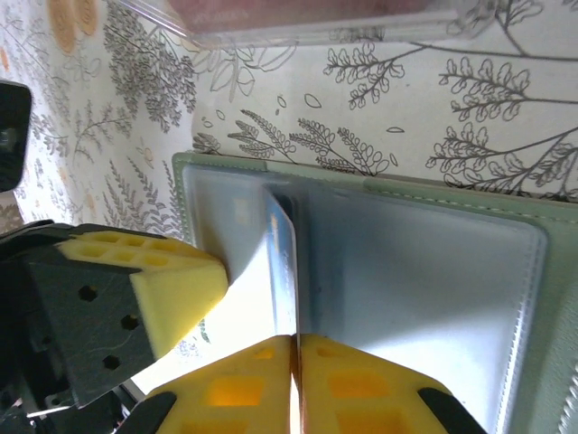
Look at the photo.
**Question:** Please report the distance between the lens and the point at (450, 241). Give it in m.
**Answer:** 0.093m.

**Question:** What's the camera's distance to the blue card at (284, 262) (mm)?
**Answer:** 126mm.

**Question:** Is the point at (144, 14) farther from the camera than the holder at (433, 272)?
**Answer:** Yes.

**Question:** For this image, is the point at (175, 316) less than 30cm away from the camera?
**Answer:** Yes.

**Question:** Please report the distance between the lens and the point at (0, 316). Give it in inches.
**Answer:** 4.8in.

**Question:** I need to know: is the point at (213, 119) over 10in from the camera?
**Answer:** No.

